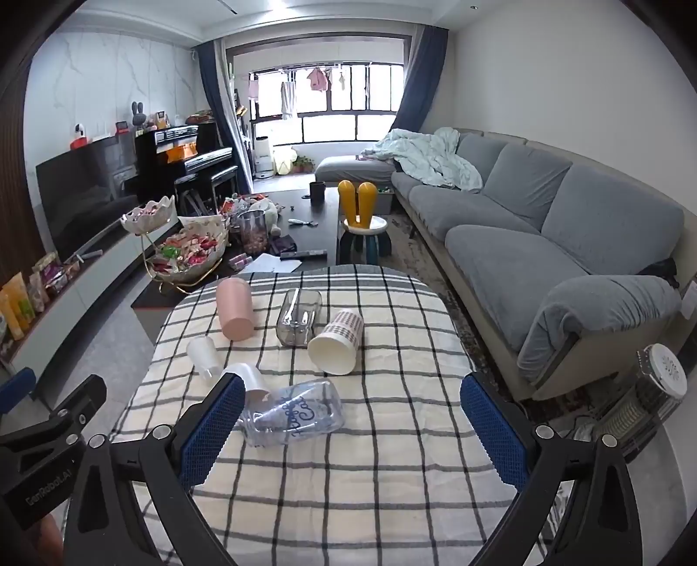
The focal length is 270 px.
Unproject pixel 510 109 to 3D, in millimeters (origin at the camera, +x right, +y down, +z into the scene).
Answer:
(1363, -1634, 1574)

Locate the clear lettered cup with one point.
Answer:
(296, 416)

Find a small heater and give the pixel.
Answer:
[645, 405]

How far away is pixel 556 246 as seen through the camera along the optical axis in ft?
3.345

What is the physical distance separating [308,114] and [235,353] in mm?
4789

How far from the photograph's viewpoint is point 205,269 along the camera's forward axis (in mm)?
691

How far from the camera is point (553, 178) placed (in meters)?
1.086

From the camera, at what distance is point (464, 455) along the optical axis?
28.0 cm

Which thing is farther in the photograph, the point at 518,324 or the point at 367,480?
the point at 518,324

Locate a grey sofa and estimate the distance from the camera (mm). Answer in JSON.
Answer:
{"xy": [545, 244], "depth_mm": 1027}

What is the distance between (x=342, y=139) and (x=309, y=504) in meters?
5.026

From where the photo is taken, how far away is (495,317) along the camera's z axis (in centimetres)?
75.9

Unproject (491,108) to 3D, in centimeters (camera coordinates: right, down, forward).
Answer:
(133.9, -184.2, 183.4)

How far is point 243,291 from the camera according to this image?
1.538ft

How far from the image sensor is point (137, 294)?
1418 millimetres

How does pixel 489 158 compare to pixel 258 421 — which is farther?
pixel 489 158

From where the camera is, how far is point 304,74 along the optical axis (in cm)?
318.2

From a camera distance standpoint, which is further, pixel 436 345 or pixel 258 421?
pixel 436 345

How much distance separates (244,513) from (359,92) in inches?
203.02

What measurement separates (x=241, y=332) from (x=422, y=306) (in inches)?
13.59
